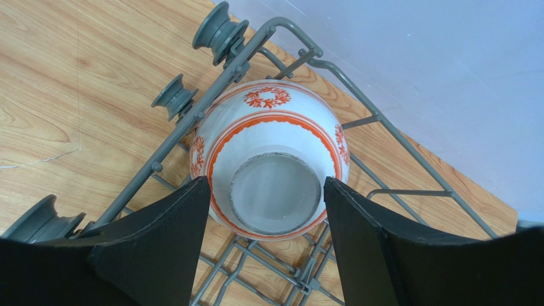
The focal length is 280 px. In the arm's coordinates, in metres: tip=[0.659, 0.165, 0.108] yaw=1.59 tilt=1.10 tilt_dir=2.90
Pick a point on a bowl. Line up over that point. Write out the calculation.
Bowl: at (272, 153)
Spot straight below the gripper: (267, 183)
Gap right in the image ≈ -0.005 m
Gap up in the image ≈ 0.014 m
Image right, in the arm's axes = (cos(yaw), sin(yaw)) = (cos(1.59), sin(1.59)) = (-0.019, 1.000)
Image up, in the arm's axes = (-sin(yaw), cos(yaw)) = (-1.000, -0.019)
Move = gap right * image right + gap up * image up = -0.005 * (-0.019, 1.000) + 0.014 * (-1.000, -0.019) = (-0.014, -0.005) m
Target = tip + move = (0.659, 0.165) + (-0.014, -0.005) = (0.645, 0.160) m
Length of the move = sqrt((-0.014)^2 + (-0.005)^2) = 0.015 m
Lined up to begin with (within 0.02 m)? 0.015 < 0.02, so yes
